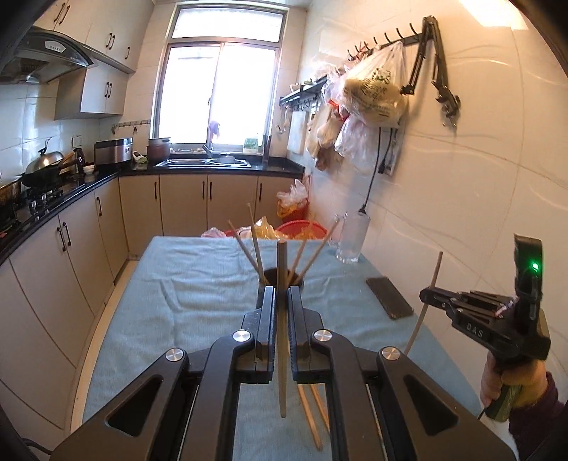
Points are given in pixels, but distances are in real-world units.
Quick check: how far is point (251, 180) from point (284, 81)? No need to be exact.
around 1.1 m
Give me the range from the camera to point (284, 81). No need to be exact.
around 1.7 m
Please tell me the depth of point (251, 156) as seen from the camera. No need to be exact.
around 2.0 m
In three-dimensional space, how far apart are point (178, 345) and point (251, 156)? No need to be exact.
around 1.9 m
